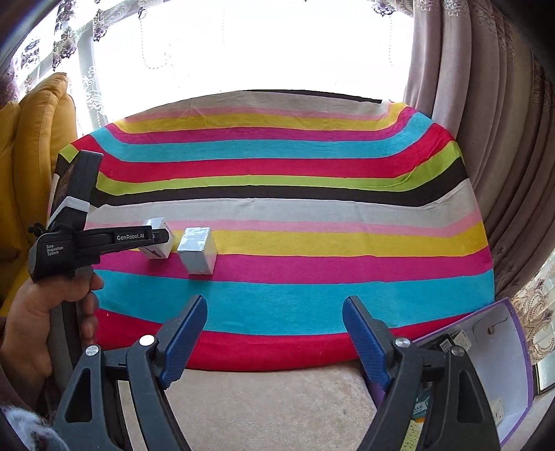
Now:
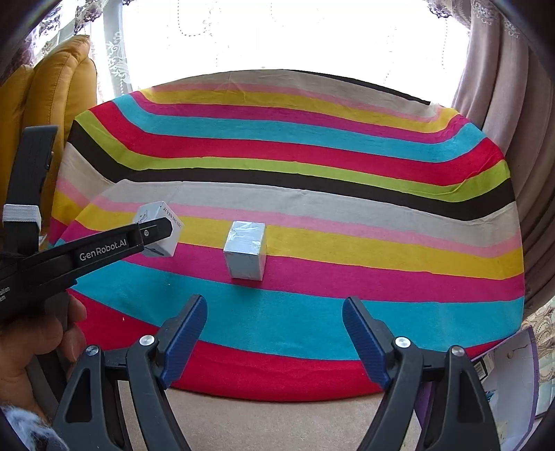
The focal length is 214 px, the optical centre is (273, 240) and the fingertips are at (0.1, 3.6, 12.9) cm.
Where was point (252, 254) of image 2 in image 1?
[197, 251]
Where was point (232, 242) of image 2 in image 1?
[185, 244]
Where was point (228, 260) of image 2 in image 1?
[183, 260]
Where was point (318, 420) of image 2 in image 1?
[260, 389]
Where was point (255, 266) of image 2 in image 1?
[204, 263]
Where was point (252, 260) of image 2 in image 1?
[199, 256]
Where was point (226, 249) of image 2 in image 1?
[179, 249]
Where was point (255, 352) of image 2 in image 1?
[207, 331]
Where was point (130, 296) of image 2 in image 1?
[113, 296]
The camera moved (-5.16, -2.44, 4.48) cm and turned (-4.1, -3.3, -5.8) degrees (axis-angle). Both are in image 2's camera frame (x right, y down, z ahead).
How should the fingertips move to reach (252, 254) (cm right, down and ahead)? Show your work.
Match in image 1: (197, 251)
Lens distortion: too large to triangulate
Estimated depth: about 18.5 cm
Right of the camera = (x - centre x) * depth / focal length = (252 - 273) * 18.5 / 214 = -1.8 cm
Down from the camera = (y - centre y) * depth / focal length = (254 - 240) * 18.5 / 214 = 1.2 cm
From the fingertips = (right, down, depth) - fingertips = (-1.8, 1.2, 18.5) - (0.1, 3.6, 12.9) = (-1.9, -2.4, 5.6) cm
Would closing now pinch that exact spot? no
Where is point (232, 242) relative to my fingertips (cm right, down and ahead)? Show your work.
Match in image 1: (185, 244)
Lens distortion: too large to triangulate
Estimated depth: about 19.3 cm
Right of the camera = (x - centre x) * depth / focal length = (232 - 273) * 19.3 / 214 = -3.7 cm
Down from the camera = (y - centre y) * depth / focal length = (242 - 240) * 19.3 / 214 = 0.2 cm
From the fingertips = (right, down, depth) - fingertips = (-3.7, 0.2, 19.3) - (0.1, 3.6, 12.9) = (-3.8, -3.4, 6.4) cm
Would closing now pinch that exact spot? no
